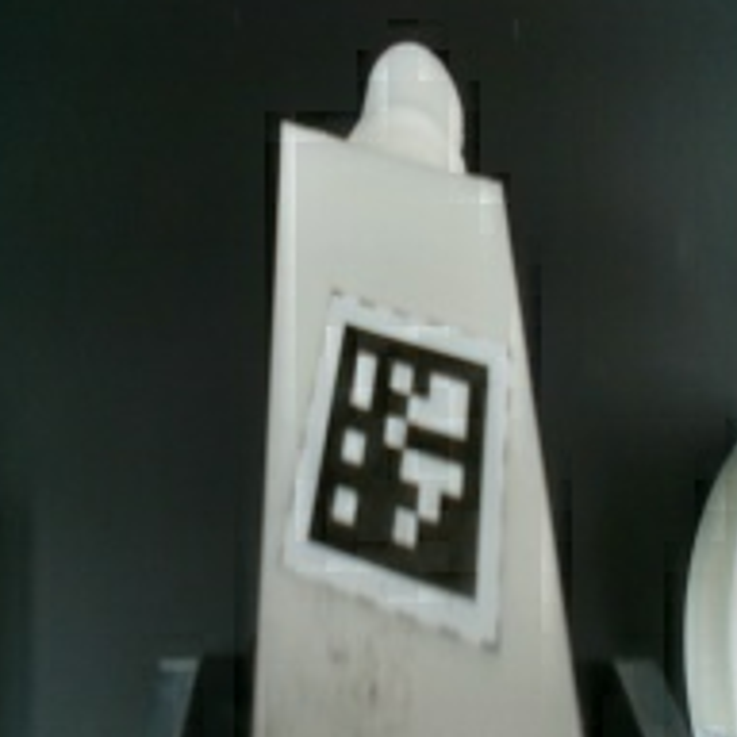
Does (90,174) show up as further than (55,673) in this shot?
Yes

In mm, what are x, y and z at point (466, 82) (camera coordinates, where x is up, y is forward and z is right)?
(60, 229, 37)

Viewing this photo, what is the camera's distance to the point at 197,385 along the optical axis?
21.9 centimetres

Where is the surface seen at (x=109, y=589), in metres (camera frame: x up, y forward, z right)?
(-0.043, 0.210, -0.090)

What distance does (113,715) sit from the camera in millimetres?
204

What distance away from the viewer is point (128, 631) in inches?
8.18

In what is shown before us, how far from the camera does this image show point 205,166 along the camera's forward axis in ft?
0.760

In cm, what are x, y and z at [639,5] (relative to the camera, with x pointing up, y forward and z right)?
(7.6, 22.7, 10.0)

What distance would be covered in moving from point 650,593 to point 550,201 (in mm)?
82

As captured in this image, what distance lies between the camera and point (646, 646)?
193 millimetres

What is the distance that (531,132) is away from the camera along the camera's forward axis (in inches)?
8.80

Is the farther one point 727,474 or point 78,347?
point 78,347

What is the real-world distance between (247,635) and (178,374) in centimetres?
5.9

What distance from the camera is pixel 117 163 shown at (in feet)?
0.770

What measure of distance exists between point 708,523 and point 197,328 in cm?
17.5

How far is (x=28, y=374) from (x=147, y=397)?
46mm

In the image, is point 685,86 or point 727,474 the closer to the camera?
point 727,474

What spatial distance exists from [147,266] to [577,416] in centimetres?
15.8

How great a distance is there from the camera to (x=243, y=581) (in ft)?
0.680

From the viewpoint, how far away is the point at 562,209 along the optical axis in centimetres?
21.8

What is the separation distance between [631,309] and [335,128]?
11.2 centimetres
